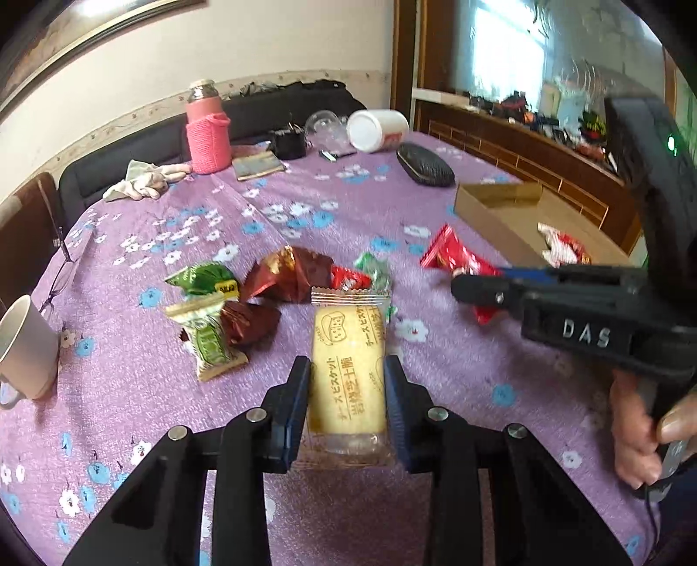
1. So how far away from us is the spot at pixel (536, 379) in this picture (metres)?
0.148 m
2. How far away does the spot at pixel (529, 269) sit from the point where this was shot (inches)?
5.6 in
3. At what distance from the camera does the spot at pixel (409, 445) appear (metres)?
0.067 m
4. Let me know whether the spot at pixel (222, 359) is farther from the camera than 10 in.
Nope
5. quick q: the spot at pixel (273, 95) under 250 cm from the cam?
Yep
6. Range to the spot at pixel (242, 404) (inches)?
5.5 in
